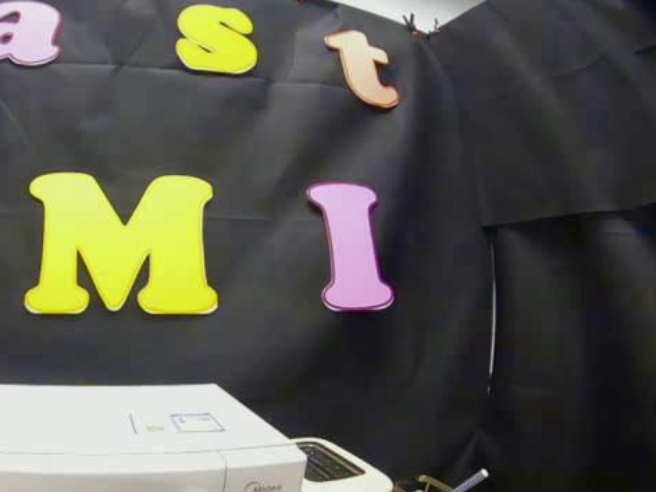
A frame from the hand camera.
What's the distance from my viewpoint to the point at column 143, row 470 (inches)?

10.3 inches

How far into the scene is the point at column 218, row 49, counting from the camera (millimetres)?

922 millimetres

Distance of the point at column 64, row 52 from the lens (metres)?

0.748 metres

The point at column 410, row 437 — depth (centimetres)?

90.9 centimetres

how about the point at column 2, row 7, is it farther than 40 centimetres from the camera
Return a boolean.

true

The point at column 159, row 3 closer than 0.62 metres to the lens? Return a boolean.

false

